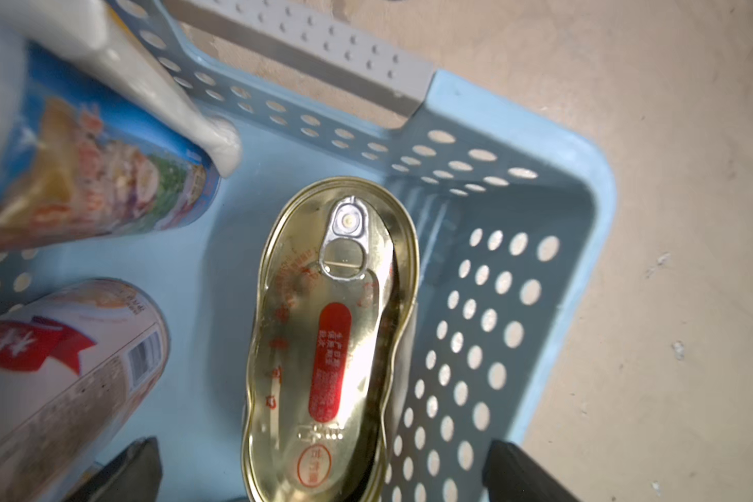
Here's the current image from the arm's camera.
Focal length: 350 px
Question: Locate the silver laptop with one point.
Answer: not visible

Question: if the hand moves 0.02 metres straight ahead, does it still fall short of the oval tin at [330, 359]
Answer yes or no.
Answer: yes

